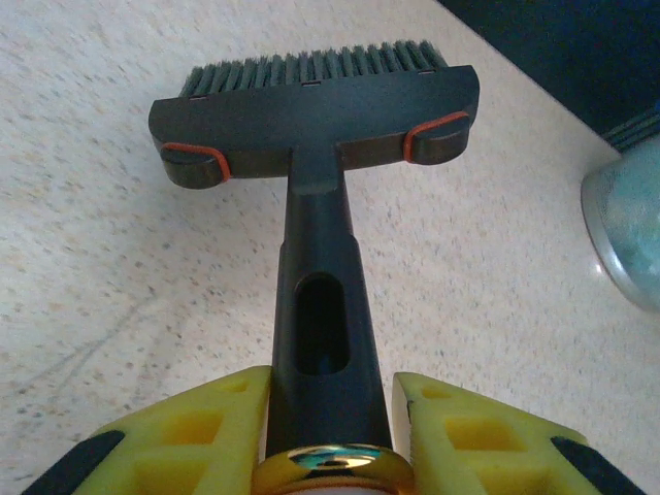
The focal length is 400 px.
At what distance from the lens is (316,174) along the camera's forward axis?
0.13 m

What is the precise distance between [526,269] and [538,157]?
0.595ft

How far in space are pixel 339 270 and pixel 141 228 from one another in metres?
0.17

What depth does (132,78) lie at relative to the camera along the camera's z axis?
25.6cm

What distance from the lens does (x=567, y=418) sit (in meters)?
0.36

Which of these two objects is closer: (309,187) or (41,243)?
(309,187)

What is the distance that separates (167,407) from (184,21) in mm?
305

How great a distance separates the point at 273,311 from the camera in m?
0.25

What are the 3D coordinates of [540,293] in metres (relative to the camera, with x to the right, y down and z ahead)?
(0.216, 0.048, 0.409)

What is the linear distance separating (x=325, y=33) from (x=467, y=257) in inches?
9.69

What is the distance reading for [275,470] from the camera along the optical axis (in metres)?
0.07

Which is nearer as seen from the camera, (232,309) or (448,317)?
(232,309)

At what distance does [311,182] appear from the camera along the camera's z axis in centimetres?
12.7

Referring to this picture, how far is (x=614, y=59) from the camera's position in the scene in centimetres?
53.4

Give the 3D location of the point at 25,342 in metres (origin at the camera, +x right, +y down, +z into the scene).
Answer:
(-0.141, 0.044, 0.183)

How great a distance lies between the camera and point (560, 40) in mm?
525

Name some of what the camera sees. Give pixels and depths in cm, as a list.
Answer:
- table (124, 236): 22.1 cm
- brush (314, 113): 15.2 cm

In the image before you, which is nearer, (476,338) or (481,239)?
(476,338)
